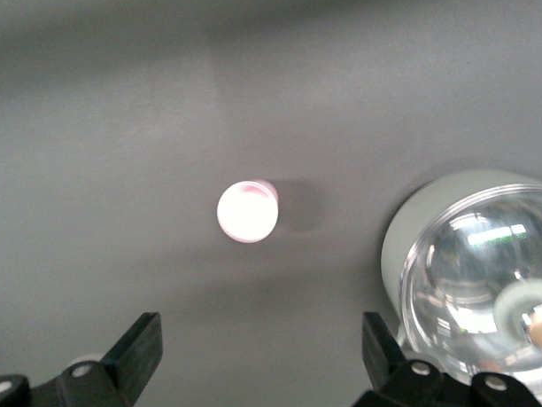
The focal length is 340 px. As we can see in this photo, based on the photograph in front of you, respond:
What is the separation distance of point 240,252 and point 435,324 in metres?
0.290

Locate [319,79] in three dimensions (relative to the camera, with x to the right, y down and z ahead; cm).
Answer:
(6.7, -17.1, 46.9)

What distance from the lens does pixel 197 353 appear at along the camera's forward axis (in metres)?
0.579

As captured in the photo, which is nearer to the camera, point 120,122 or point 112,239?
point 120,122

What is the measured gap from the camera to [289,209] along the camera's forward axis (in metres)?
0.511

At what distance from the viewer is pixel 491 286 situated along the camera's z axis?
0.444 meters

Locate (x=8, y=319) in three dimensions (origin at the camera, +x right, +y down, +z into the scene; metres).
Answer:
(-0.471, 0.208, 0.619)

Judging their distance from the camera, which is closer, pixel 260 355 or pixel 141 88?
pixel 141 88

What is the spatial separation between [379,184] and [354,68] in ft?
0.536

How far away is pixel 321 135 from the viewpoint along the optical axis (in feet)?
1.587

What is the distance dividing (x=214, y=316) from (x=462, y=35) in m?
0.542

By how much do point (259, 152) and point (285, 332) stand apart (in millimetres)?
289

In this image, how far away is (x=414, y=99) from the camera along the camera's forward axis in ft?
1.499

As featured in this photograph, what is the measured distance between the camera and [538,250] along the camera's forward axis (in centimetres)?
42.2

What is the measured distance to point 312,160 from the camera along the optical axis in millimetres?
492

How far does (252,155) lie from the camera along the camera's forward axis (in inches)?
19.80

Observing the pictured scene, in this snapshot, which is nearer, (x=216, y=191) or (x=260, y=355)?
(x=216, y=191)

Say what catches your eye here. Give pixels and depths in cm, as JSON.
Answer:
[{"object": "cup", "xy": [247, 210], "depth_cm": 46.5}, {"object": "grey pot", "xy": [435, 210], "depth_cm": 37.6}]
